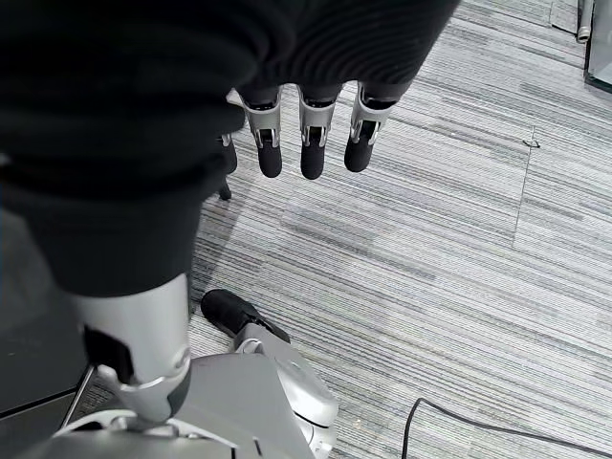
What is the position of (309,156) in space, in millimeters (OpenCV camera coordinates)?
(10, -52, 180)

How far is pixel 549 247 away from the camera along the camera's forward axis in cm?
60.0

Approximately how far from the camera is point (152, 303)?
0.231 feet

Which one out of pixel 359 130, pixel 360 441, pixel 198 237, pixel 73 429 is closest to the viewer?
pixel 73 429

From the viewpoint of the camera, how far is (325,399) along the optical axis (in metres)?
0.310

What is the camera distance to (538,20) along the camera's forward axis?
2.413 ft

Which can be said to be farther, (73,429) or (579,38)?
(579,38)

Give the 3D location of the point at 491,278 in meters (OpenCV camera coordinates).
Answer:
(0.384, 0.067, 0.582)

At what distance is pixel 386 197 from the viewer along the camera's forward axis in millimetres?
620

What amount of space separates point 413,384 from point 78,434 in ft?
1.794

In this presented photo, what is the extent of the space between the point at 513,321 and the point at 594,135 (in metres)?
0.477

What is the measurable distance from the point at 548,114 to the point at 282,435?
0.865 m

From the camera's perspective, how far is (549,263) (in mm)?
592

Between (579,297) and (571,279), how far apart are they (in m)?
0.036

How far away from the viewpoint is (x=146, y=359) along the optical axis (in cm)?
7.7

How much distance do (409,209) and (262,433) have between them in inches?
21.69

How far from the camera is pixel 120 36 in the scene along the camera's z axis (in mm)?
45

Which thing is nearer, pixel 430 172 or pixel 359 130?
pixel 359 130

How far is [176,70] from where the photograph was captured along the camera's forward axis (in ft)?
0.171

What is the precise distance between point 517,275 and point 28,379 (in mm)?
736

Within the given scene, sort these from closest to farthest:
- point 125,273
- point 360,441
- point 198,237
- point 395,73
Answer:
point 125,273
point 395,73
point 360,441
point 198,237

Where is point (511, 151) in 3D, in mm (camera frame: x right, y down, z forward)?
(471, -198, 651)

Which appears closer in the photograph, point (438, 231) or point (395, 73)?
point (395, 73)
